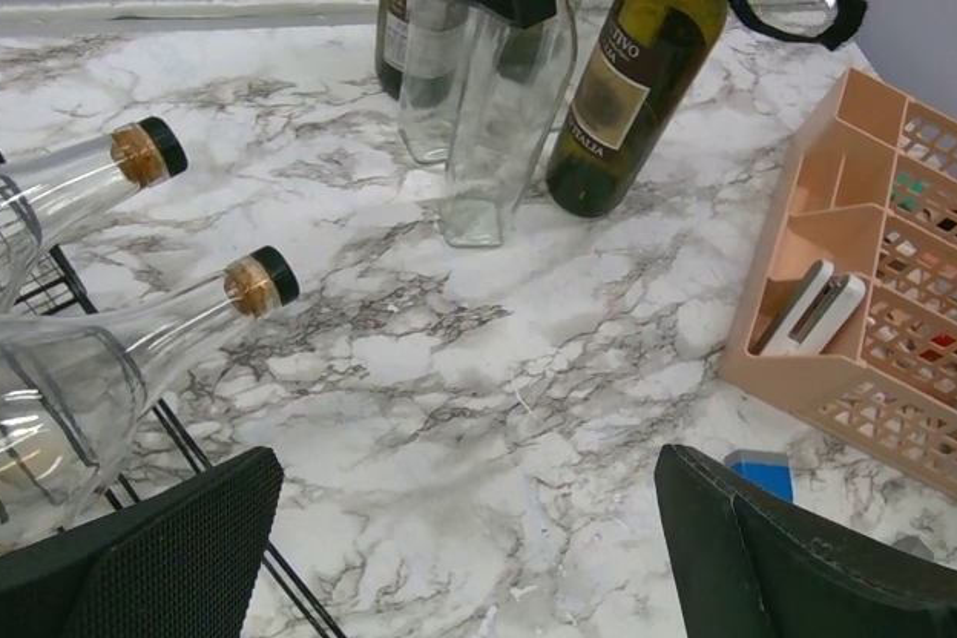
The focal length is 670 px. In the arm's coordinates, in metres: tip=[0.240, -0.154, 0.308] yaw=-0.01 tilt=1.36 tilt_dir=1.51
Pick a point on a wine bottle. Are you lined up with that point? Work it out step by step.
Wine bottle: at (657, 39)
Where the gripper would land, going straight down: (374, 624)
Gap right in the picture ≈ 0.141 m
Gap up in the picture ≈ 0.336 m
Picture right, in the arm's axes = (cos(yaw), sin(yaw)) = (cos(-0.01), sin(-0.01)) = (1.000, -0.010)
Picture up, in the arm's axes = (-sin(yaw), cos(yaw)) = (0.010, 1.000)
Move = gap right × picture right + gap up × picture up = 0.141 × (1.000, -0.010) + 0.336 × (0.010, 1.000) = (0.144, 0.335) m
Goal = tip + move = (0.240, -0.154) + (0.144, 0.335) = (0.384, 0.181) m
Length of the move = √(0.144² + 0.335²) = 0.365 m
Lined up (within 0.02 m)? 0.365 ≥ 0.02, so no
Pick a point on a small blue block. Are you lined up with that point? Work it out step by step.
Small blue block: at (775, 466)
Where the gripper would land, going straight down: (374, 624)
Gap right in the picture ≈ 0.284 m
Gap up in the picture ≈ 0.113 m
Picture right, in the arm's axes = (cos(yaw), sin(yaw)) = (cos(-0.01), sin(-0.01)) = (1.000, -0.010)
Picture up, in the arm's axes = (-sin(yaw), cos(yaw)) = (0.010, 1.000)
Move = gap right × picture right + gap up × picture up = 0.284 × (1.000, -0.010) + 0.113 × (0.010, 1.000) = (0.285, 0.110) m
Goal = tip + move = (0.240, -0.154) + (0.285, 0.110) = (0.525, -0.044) m
Length of the move = √(0.285² + 0.110²) = 0.305 m
Lined up (within 0.02 m)? 0.305 ≥ 0.02, so no
